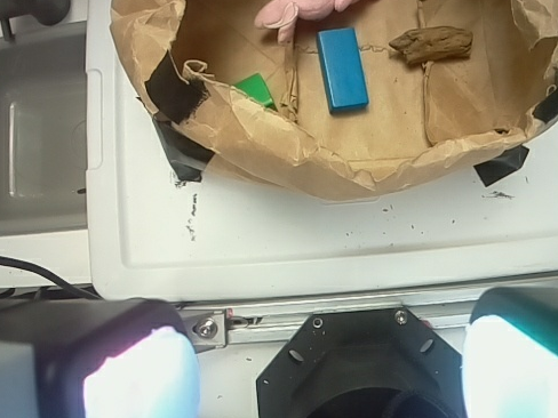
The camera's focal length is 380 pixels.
[INFO] the blue block at column 342, row 69 grasp width: 30 mm
[INFO] the blue block at column 342, row 69 len: 64 mm
[INFO] camera proximity the blue block at column 342, row 69 vs the sink at column 25, row 141: the blue block
